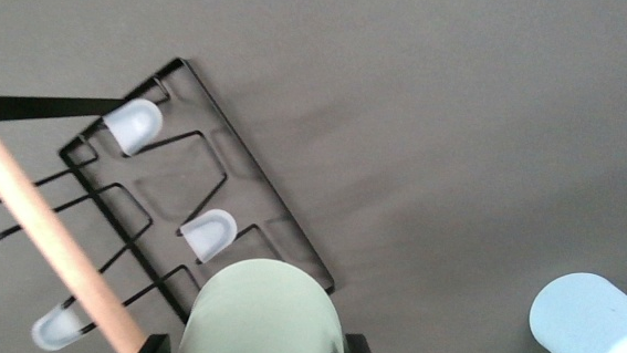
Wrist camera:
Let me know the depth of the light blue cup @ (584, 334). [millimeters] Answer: 308 millimeters, roughly.
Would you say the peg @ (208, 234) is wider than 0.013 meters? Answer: Yes.
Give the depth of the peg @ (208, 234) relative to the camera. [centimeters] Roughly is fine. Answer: The peg @ (208, 234) sits about 21 centimeters away.
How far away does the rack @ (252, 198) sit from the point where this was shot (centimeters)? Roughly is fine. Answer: 36 centimeters from the camera.
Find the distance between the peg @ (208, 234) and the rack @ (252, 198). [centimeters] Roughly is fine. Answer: Estimated: 15 centimeters.
